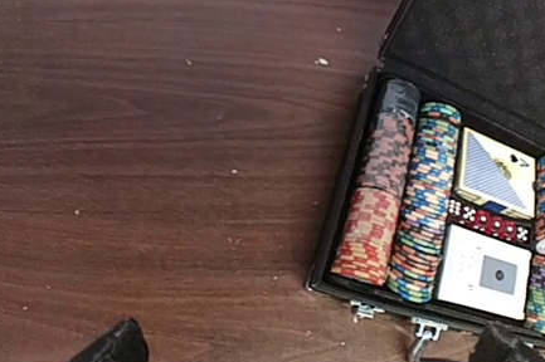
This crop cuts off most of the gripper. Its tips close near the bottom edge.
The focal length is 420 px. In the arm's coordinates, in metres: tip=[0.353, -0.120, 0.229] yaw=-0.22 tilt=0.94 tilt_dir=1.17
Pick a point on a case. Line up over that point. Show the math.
Case: at (530, 24)
Where the gripper would land: (235, 343)
Gap right in the picture ≈ 0.226 m
Gap up in the picture ≈ 0.248 m
Picture right, in the arm's axes = (cos(yaw), sin(yaw)) = (cos(-0.22), sin(-0.22)) = (0.976, -0.218)
Picture up, in the arm's axes = (-sin(yaw), cos(yaw)) = (0.218, 0.976)
Move = gap right × picture right + gap up × picture up = 0.226 × (0.976, -0.218) + 0.248 × (0.218, 0.976) = (0.275, 0.193) m
New position = tip + move = (0.353, -0.120) + (0.275, 0.193) = (0.628, 0.073) m
Distance to move = √(0.275² + 0.193²) = 0.336 m
Lined up before moving (within 0.02 m)? 0.336 ≥ 0.02, so no
